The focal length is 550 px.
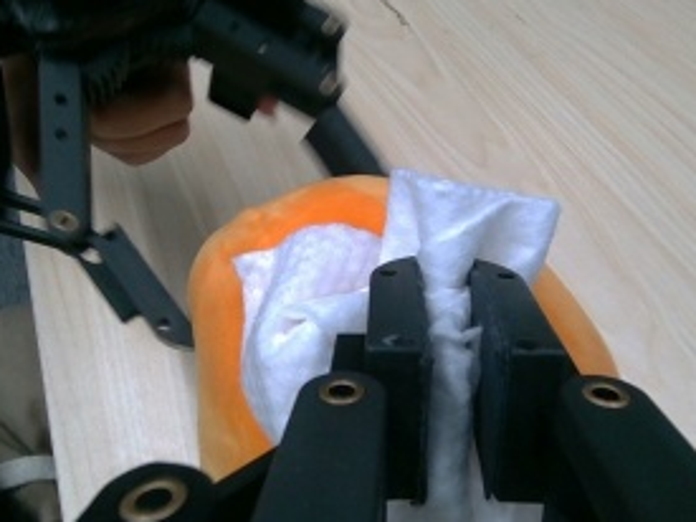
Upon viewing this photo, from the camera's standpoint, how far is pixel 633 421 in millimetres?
60

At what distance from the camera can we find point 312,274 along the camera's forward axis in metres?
0.108

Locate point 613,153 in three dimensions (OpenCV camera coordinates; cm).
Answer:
(15.3, -6.2, 30.7)

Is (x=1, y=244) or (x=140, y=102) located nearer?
(x=140, y=102)

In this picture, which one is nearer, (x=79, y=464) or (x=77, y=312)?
(x=79, y=464)

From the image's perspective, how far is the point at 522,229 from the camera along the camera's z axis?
0.120m

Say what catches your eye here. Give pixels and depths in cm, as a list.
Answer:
- wipe [446, 264]: 10.7 cm
- ball [241, 252]: 12.7 cm

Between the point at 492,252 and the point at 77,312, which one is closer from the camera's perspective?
the point at 492,252

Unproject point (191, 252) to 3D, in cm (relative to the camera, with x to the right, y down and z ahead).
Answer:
(-7.5, -0.4, 27.2)

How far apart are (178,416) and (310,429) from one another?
17.8 centimetres

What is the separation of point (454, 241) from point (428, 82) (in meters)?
0.267

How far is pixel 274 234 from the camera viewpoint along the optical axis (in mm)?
129

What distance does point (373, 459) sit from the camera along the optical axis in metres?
0.057

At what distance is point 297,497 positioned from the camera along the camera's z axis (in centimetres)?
5.2

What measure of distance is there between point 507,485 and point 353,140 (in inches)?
5.09

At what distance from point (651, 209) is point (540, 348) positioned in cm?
25.3

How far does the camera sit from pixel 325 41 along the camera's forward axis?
0.599 ft

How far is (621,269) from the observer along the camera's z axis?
0.848 ft
